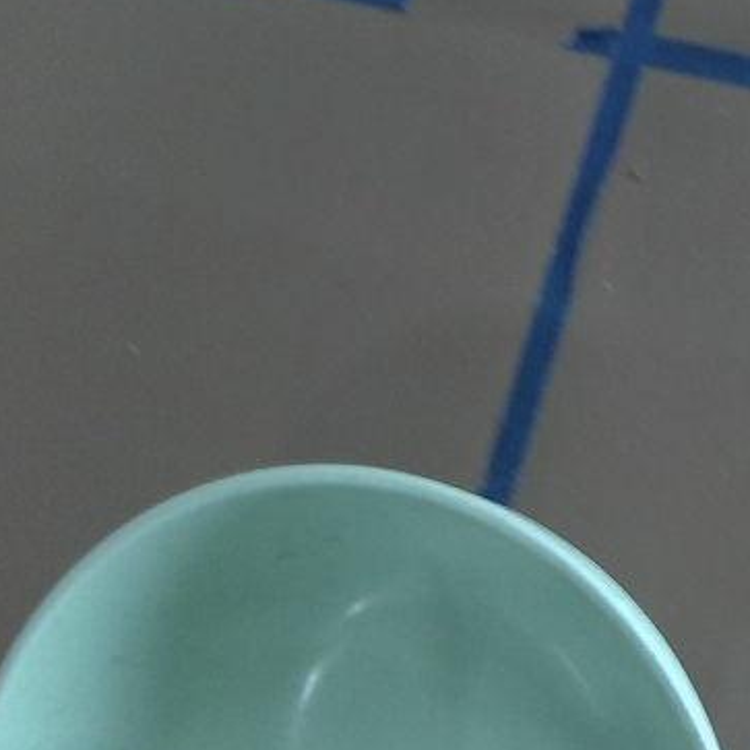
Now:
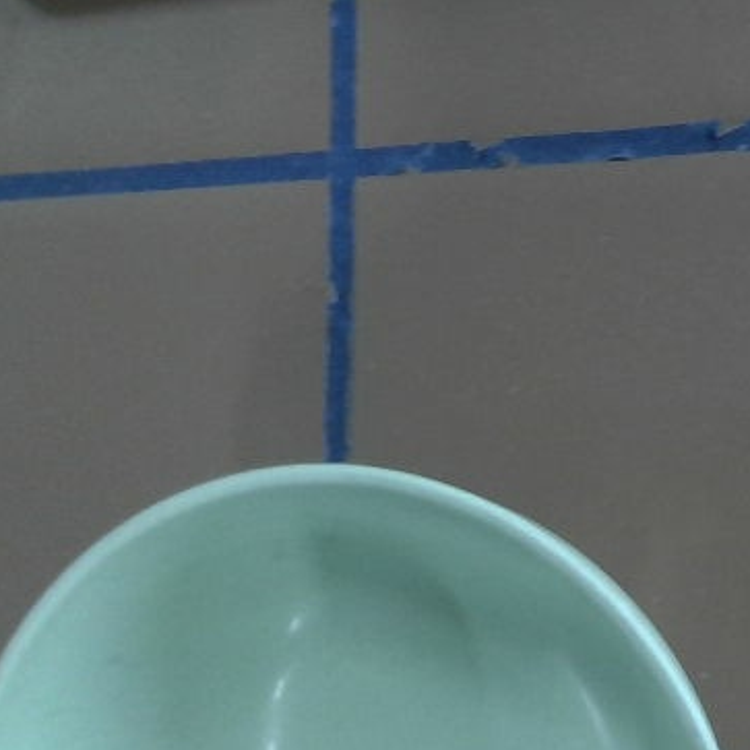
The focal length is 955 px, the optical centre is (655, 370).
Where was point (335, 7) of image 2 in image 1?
out of view
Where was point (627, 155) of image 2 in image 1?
out of view
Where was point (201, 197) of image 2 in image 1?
out of view
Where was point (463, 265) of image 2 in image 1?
out of view
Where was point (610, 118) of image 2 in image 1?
out of view
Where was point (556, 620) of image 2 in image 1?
out of view
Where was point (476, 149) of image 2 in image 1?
out of view
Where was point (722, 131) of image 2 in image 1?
out of view
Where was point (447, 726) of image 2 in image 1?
out of view
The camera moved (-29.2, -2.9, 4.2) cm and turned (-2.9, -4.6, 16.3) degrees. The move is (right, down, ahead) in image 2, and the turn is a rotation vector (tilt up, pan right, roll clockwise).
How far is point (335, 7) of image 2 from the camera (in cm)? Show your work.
In image 1: out of view, so can't triangulate
Depth ≈ 33.5 cm
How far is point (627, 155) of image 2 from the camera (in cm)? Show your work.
In image 1: out of view, so can't triangulate
Depth ≈ 30.6 cm
